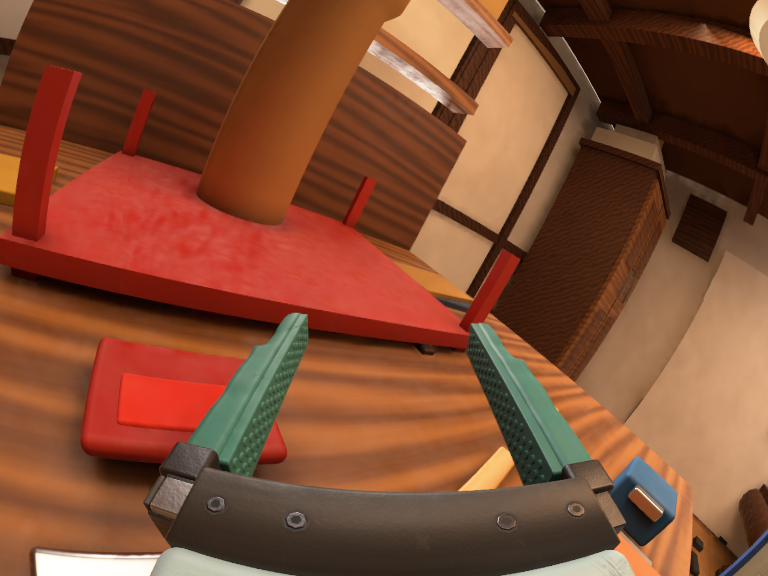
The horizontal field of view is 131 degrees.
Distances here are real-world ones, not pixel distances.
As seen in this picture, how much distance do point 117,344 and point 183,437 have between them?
8.2 centimetres

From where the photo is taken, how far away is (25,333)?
0.145 meters

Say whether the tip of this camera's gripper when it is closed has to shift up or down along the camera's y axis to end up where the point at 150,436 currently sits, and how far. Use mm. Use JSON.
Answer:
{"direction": "down", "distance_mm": 52}

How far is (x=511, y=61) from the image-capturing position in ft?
5.428

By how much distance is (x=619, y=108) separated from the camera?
208.1 centimetres

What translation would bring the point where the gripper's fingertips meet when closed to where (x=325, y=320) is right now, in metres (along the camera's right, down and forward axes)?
(-0.067, 0.013, 0.198)

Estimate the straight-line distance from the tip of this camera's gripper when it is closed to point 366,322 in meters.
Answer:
0.232

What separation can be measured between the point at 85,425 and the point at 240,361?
0.406ft

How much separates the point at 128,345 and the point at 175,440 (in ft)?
0.260

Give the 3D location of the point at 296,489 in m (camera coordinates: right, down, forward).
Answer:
(-0.016, 0.037, 0.053)

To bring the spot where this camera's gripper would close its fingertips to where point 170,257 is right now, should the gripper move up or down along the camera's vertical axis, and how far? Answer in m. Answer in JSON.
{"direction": "up", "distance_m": 0.054}

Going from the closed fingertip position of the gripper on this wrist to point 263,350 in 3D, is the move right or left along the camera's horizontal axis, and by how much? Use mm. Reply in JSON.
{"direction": "left", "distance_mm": 49}

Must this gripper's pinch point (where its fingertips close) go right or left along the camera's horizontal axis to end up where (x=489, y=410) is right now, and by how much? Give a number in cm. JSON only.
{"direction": "right", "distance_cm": 13.6}

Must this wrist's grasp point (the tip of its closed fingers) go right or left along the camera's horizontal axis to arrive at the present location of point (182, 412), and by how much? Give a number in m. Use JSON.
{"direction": "left", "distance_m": 0.114}

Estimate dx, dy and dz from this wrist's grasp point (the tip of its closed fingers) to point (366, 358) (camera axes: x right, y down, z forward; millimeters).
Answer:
(-23, 60, 224)

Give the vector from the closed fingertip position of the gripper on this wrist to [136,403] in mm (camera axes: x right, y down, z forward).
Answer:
(-136, 39, -27)

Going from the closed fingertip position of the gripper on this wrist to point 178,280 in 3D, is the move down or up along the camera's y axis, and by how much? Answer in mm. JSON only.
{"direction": "up", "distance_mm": 30}

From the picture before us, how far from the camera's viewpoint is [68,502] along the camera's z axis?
8.9 cm

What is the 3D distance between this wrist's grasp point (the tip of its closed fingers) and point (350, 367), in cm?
20.4

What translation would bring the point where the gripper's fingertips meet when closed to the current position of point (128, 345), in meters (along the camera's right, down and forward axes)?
(-0.168, 0.014, 0.006)
